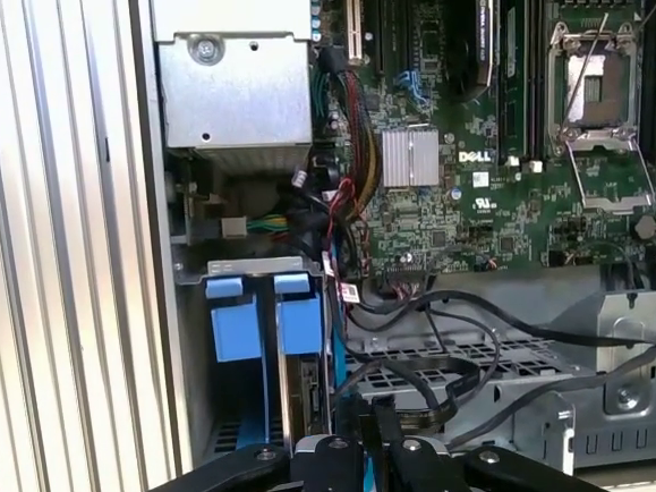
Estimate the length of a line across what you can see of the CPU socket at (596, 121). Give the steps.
Physical span: about 14.5 cm
Edge pixels: (585, 31), (607, 211)
Apparent span = sqrt((607 - 585)^2 + (211 - 31)^2) = 181 px
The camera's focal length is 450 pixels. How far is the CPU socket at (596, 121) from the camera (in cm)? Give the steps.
Depth = focal length * physical span / apparent span = 450 * 14.5 / 181 = 36.0 cm
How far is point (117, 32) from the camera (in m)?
0.326
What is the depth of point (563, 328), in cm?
32.9
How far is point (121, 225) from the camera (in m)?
0.344
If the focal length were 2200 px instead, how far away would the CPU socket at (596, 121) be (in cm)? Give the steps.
Depth = focal length * physical span / apparent span = 2200 * 14.5 / 181 = 176.2 cm
